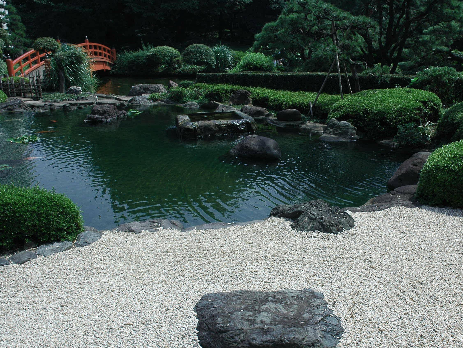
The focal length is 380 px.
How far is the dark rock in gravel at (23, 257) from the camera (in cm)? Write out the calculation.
Endpoints: (11, 261), (34, 252)
True size ≈ 31.8 cm
Size in pixels = √((34 − 11)² + (261 − 252)²) = 25 px
Distance from the camera = focal length × true size ÷ size in pixels = 380 × 31.8 ÷ 25 = 483.4 cm
